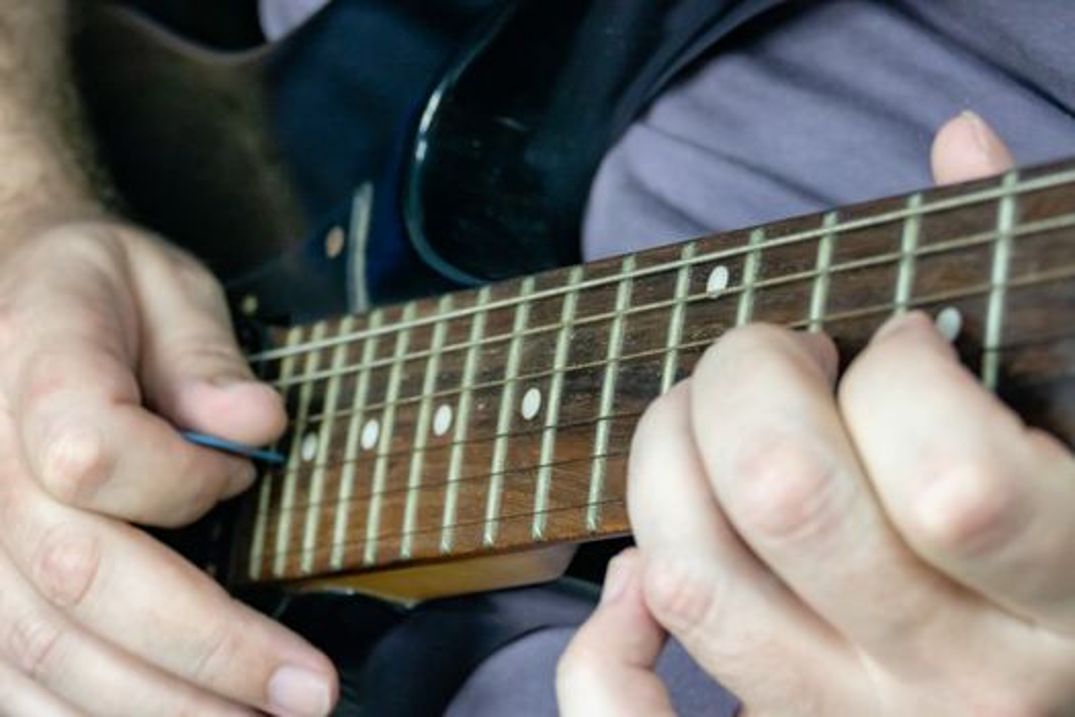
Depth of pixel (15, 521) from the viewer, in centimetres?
About 52.9 centimetres.

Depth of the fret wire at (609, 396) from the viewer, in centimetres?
About 44.7 centimetres.

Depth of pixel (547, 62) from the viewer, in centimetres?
About 55.3 centimetres.

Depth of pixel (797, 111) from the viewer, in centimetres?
About 52.7 centimetres.

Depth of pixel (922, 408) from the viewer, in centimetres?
About 36.9 centimetres.

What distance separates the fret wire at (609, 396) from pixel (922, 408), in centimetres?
About 9.1 centimetres.

